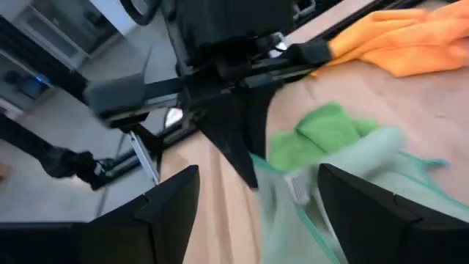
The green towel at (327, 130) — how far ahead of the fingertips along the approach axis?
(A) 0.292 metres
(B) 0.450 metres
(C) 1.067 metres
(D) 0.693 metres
A
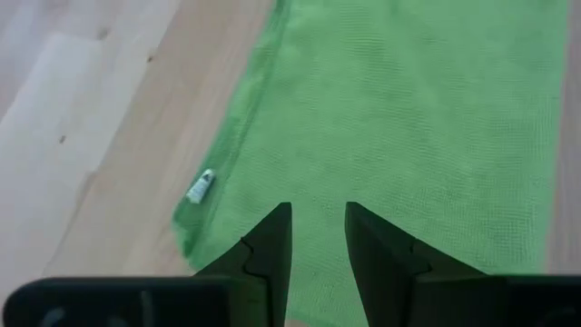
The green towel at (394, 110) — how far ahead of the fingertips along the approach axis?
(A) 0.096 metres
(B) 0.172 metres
A
